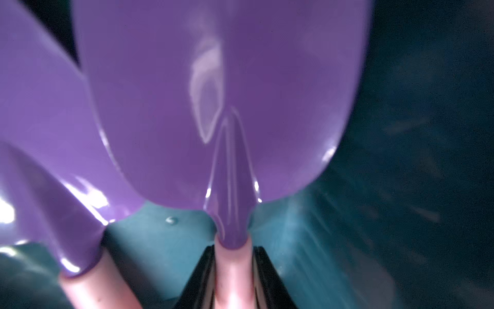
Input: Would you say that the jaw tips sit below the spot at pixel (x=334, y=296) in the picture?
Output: no
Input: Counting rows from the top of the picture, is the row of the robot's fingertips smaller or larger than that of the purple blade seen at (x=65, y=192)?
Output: larger
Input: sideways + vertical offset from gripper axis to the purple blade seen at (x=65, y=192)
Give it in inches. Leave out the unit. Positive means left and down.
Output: [3, -2]
